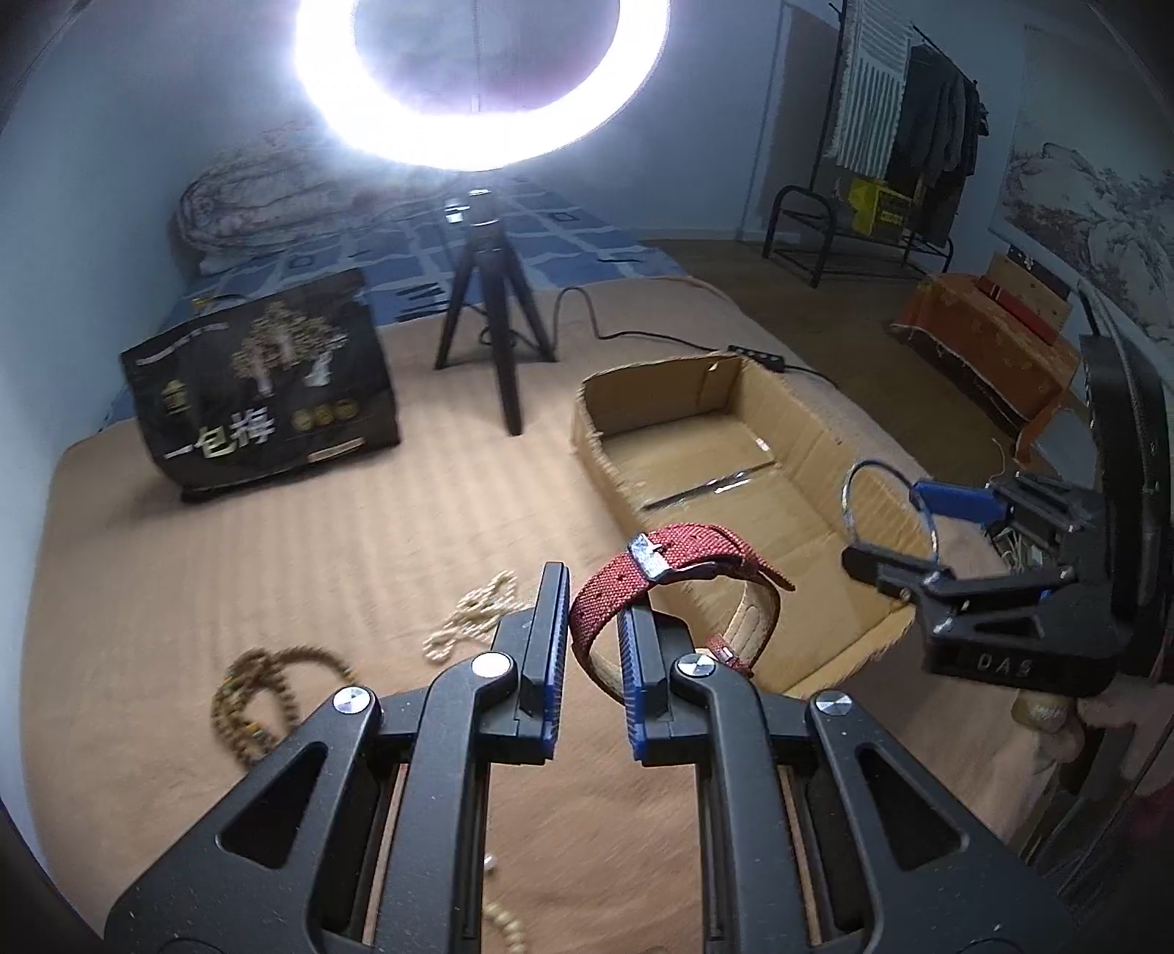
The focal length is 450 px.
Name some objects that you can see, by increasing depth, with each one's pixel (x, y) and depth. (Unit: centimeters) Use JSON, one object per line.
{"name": "black snack bag", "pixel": [294, 379], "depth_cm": 29.7}
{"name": "black tripod", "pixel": [487, 249], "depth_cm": 32.7}
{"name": "cardboard box", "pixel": [725, 440], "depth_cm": 38.4}

